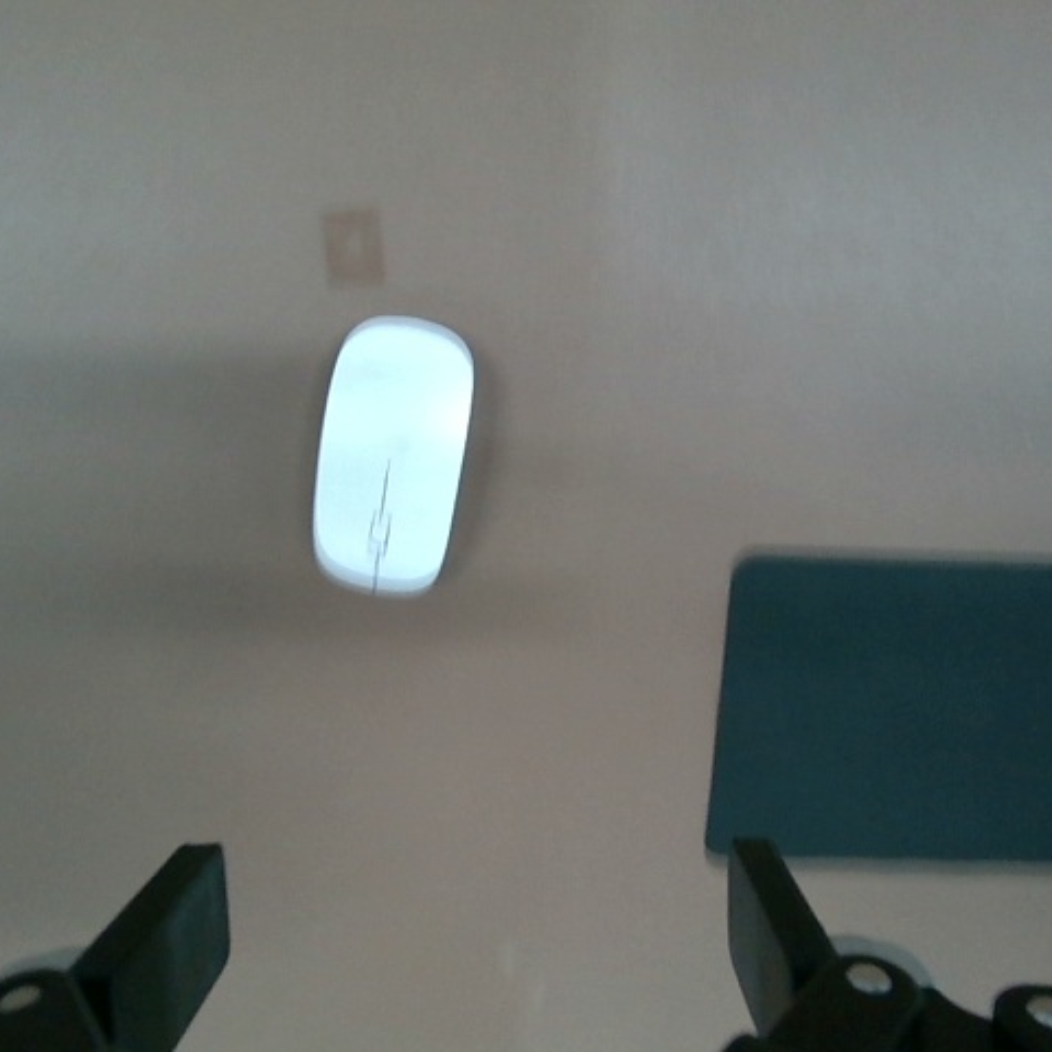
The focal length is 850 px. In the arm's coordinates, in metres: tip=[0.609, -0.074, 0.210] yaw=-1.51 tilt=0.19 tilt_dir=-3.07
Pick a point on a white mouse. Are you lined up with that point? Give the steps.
White mouse: pixel (393, 437)
Spot straight below the gripper: (510, 538)
Error right in the image ~ -0.046 m
Error up in the image ~ 0.049 m
Image right, in the arm's axes = (cos(yaw), sin(yaw)) = (cos(-1.51), sin(-1.51)) = (0.061, -0.998)
Image up, in the arm's axes = (-sin(yaw), cos(yaw)) = (0.998, 0.061)
Move = error right * image right + error up * image up = -0.046 * (0.061, -0.998) + 0.049 * (0.998, 0.061) = (0.046, 0.049) m
New position = tip + move = (0.609, -0.074) + (0.046, 0.049) = (0.655, -0.025) m
Length of the move = sqrt(0.046**2 + 0.049**2) = 0.067 m
Lined up (within 0.02 m)? 0.067 >= 0.02, so no
